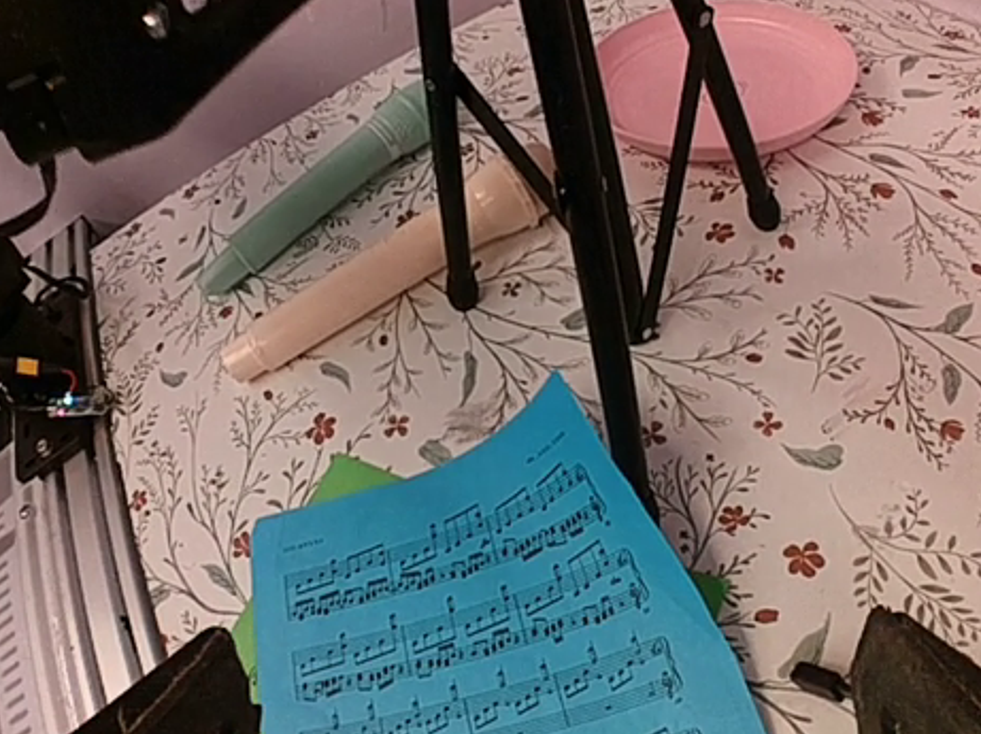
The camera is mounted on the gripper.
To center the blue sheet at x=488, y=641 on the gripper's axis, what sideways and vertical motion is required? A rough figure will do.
left by 1 inch, then down by 6 inches
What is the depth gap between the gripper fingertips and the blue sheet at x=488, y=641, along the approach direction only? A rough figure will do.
5 inches
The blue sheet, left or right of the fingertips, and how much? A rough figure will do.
left by 1 inch
